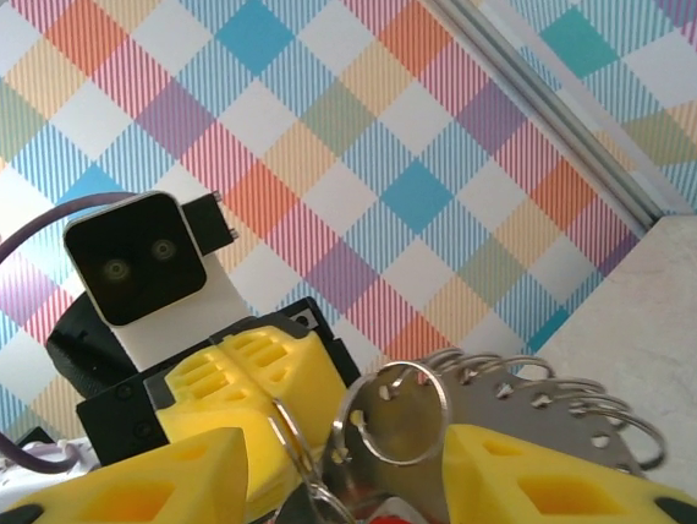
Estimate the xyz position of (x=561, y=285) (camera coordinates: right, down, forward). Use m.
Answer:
(0.358, 0.040, 0.813)

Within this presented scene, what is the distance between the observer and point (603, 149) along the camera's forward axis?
77.3 centimetres

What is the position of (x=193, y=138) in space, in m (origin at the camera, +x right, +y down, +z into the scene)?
(-0.235, -0.187, 0.725)

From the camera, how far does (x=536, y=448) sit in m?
0.08

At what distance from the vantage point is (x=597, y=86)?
677 millimetres

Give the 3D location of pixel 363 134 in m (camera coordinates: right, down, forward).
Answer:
(0.023, -0.200, 0.755)

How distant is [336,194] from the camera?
29.73 inches

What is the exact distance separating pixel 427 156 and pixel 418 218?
0.327ft

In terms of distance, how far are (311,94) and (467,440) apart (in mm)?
725

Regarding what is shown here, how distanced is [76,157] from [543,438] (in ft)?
2.53

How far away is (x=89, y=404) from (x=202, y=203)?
8.3 centimetres

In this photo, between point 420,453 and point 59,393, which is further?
point 59,393

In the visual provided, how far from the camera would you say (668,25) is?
0.53 metres

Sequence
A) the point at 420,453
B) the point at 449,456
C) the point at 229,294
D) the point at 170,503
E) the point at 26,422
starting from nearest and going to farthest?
the point at 170,503 → the point at 449,456 → the point at 420,453 → the point at 229,294 → the point at 26,422

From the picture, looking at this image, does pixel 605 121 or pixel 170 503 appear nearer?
pixel 170 503

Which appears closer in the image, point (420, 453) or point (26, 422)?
point (420, 453)

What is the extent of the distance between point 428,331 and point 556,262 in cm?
24.5

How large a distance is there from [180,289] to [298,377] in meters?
0.09

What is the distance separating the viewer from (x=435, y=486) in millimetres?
104

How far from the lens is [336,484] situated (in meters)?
0.11

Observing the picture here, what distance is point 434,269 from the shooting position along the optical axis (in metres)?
0.78

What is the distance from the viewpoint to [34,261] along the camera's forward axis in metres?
0.71

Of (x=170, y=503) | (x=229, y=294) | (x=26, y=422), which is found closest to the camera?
(x=170, y=503)
